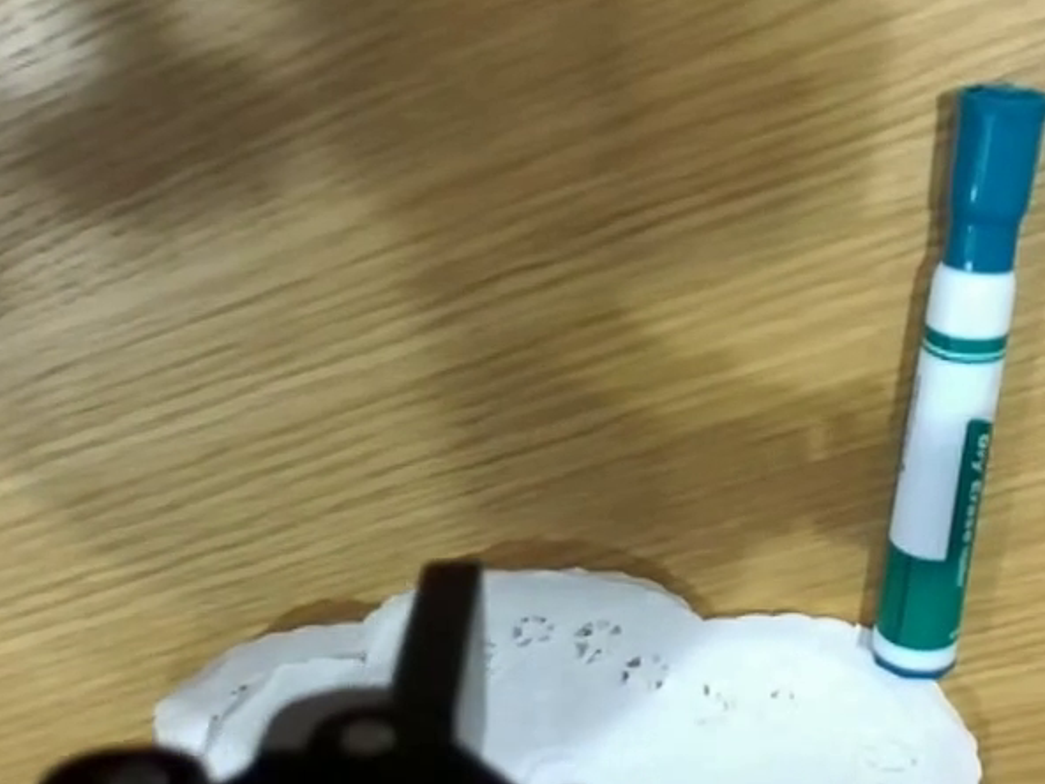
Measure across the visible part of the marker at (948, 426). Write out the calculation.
Real size ≈ 12.9 cm
Opposite edges: (907, 674), (1007, 84)
Size in the image = sqrt((1007 - 907)^2 + (674 - 84)^2) = 598 px
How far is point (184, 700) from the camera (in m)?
0.339
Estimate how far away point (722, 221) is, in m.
0.270
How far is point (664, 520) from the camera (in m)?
0.304
